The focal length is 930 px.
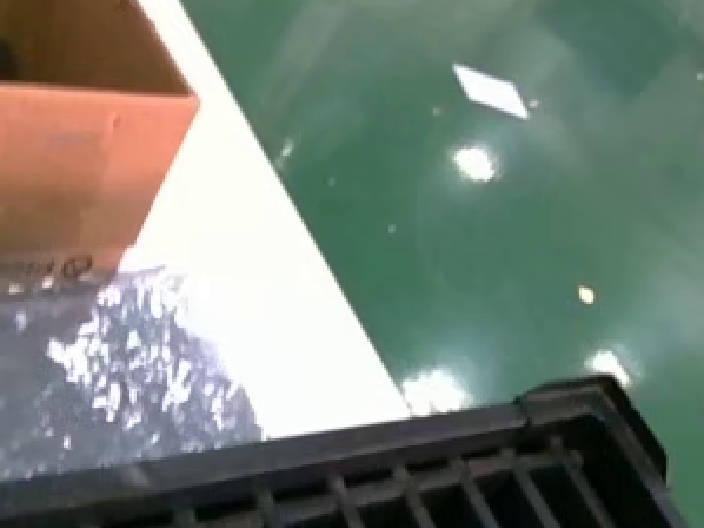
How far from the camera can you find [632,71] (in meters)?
3.77

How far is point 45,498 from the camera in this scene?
13.07 inches

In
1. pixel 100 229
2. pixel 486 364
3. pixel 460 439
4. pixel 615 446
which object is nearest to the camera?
pixel 460 439

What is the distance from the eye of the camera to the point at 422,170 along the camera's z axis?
2.41m

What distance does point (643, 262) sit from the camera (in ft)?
8.69

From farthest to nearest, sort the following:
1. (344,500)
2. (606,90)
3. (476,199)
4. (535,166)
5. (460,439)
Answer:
1. (606,90)
2. (535,166)
3. (476,199)
4. (460,439)
5. (344,500)

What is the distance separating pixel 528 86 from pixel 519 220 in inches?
32.76

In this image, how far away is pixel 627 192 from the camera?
9.609 feet

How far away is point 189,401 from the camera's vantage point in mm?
581

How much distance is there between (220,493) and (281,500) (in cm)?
3.8

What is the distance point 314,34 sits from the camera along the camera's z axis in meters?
2.64

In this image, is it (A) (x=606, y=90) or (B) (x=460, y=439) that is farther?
(A) (x=606, y=90)

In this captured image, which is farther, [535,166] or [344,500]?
[535,166]

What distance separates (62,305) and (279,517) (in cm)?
24.7

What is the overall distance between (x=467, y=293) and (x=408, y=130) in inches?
23.16

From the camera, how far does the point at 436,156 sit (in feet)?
8.19

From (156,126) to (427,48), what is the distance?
2.53 meters

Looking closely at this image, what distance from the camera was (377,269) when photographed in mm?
2036

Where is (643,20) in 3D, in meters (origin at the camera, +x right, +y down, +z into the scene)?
(1.424, -1.189, 4.386)

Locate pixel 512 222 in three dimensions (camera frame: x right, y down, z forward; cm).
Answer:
(42.9, -11.0, 244.5)

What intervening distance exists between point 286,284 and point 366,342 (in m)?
0.07

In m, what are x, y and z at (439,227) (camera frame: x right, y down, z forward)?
(0.217, -0.090, 2.264)

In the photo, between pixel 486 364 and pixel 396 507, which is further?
pixel 486 364
